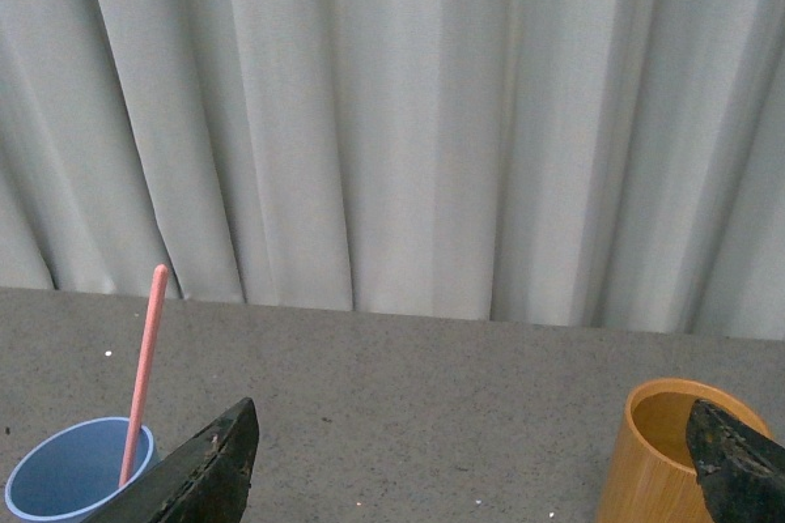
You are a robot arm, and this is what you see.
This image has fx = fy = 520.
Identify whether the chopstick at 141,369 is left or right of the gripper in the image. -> left
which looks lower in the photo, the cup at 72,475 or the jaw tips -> The cup at 72,475.
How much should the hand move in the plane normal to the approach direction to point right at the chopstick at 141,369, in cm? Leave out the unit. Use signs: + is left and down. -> [+18.6, +13.8]
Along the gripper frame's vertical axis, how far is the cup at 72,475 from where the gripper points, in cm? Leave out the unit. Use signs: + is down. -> +20.8
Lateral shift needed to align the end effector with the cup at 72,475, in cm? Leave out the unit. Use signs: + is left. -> +24.1
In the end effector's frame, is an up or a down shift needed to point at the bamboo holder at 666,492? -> down
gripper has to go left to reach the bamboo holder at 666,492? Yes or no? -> No.
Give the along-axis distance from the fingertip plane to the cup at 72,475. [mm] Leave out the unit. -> 162
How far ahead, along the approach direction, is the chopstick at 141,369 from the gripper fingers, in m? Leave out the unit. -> 0.187
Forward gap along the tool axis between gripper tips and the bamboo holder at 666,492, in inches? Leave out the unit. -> 4.7
